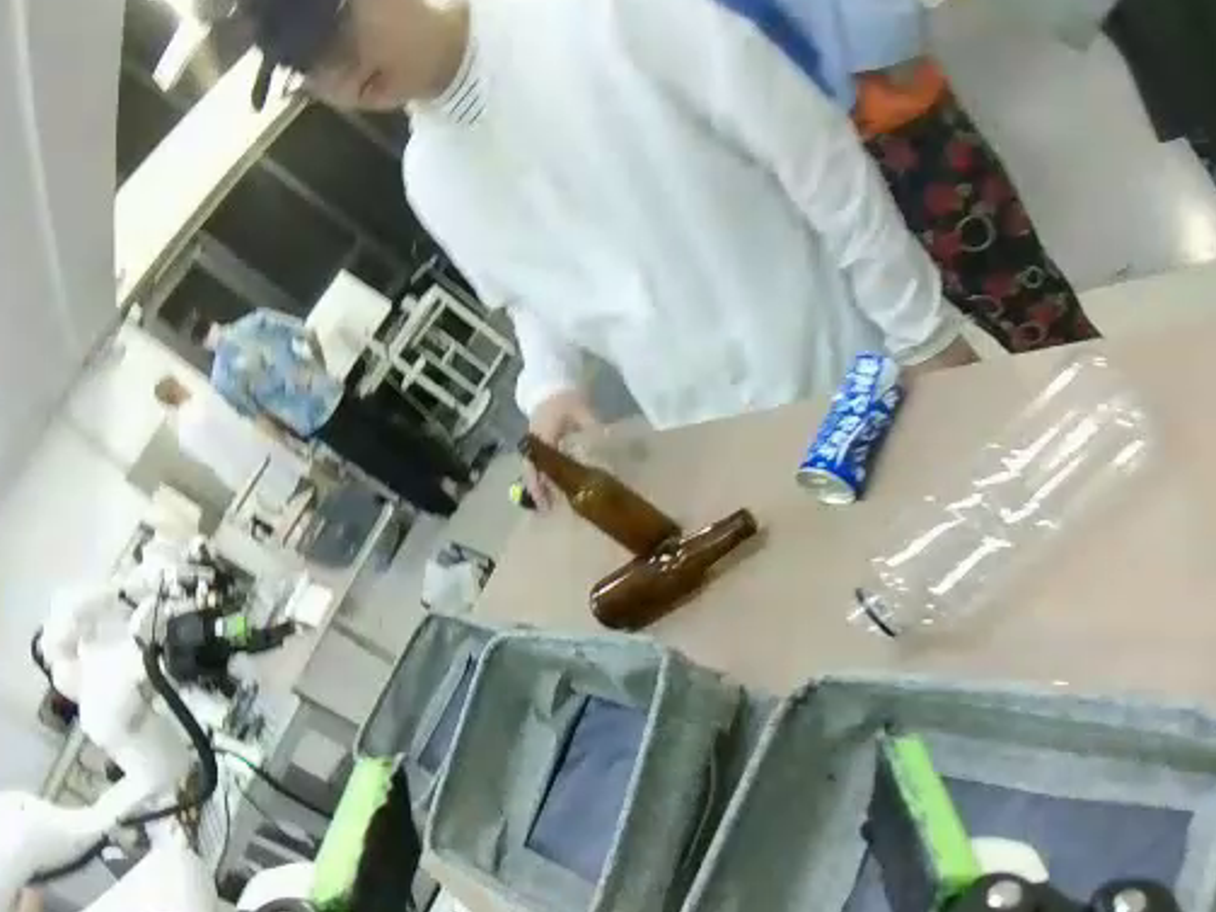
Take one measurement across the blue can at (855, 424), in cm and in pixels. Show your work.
Physical size ≈ 13.5 cm
Edges: (821, 500), (886, 357)
Apparent size = √((886 - 821)² + (500 - 357)²) = 157 px
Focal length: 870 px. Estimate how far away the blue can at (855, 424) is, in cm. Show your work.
Depth = focal length × physical size / apparent size = 870 × 13.5 / 157 = 74.8 cm
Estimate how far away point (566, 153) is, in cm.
85.1
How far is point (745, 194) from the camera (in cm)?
87.6
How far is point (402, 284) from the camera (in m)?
5.658
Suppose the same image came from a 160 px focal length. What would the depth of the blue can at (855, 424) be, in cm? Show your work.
Depth = focal length × physical size / apparent size = 160 × 13.5 / 157 = 13.8 cm
